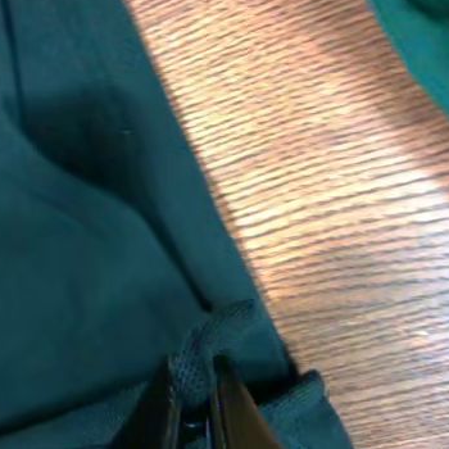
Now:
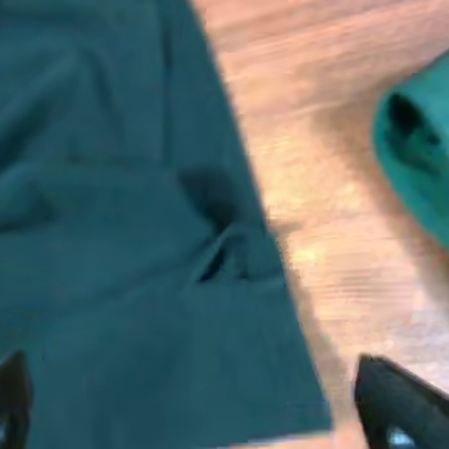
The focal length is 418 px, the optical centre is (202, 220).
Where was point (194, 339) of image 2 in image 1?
[114, 364]
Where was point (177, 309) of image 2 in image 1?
[81, 323]
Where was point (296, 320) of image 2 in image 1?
[267, 318]
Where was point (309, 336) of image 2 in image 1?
[290, 340]
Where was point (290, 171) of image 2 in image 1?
[226, 73]
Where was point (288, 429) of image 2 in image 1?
out of view
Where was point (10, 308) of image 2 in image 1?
out of view
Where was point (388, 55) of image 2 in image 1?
out of view
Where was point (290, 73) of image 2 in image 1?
out of view
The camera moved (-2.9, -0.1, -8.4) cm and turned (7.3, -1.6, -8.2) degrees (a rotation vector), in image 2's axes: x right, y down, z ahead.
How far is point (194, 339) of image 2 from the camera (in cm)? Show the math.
Match in image 1: (114, 364)
Lens distortion: small
Corrected for the turn = (114, 364) rotated by (-7.3, 1.6, 8.2) degrees = (97, 411)
Shift in x = 97 - 194 = -97 px
Pixels from centre = 97 - 202 = -105 px
Depth = (focal length * move right - pixels from centre * move ahead) / shift = (418 * (-2.9) - (-105) * (-8.4)) / (-97) = (-1212.2 - 882) / (-97) = -2094.2 / (-97) = 21.6 cm
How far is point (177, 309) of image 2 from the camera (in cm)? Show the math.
Match in image 1: (81, 323)
Lens distortion: small
Corrected for the turn = (81, 323) rotated by (-7.3, 1.6, 8.2) degrees = (72, 362)
Shift in x = 72 - 177 = -105 px
Pixels from centre = 72 - 202 = -130 px
Depth = (focal length * move right - pixels from centre * move ahead) / shift = (418 * (-2.9) - (-130) * (-8.4)) / (-105) = (-1212.2 - 1092) / (-105) = -2304.2 / (-105) = 21.9 cm
